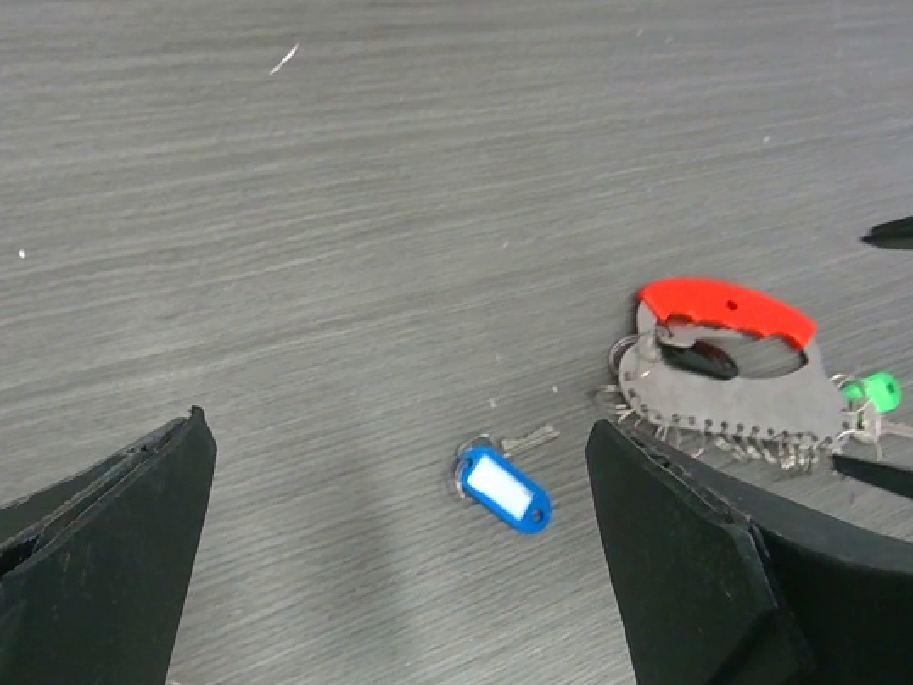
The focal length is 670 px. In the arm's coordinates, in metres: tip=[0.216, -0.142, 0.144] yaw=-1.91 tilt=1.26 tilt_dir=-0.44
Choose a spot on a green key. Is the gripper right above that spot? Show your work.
Green key: at (879, 387)
Where the gripper would land: (311, 516)
Error right in the picture ≈ 0.324 m
Error up in the picture ≈ 0.082 m
Picture right, in the arm's axes = (cos(yaw), sin(yaw)) = (cos(-1.91), sin(-1.91)) = (-0.333, -0.943)
Picture up, in the arm's axes = (-sin(yaw), cos(yaw)) = (0.943, -0.333)
Move = error right × picture right + error up × picture up = 0.324 × (-0.333, -0.943) + 0.082 × (0.943, -0.333) = (-0.031, -0.333) m
New position = tip + move = (0.216, -0.142) + (-0.031, -0.333) = (0.185, -0.475) m
Length of the move = √((-0.031)² + (-0.333)²) = 0.334 m
Lined up (within 0.02 m)? 0.334 ≥ 0.02, so no
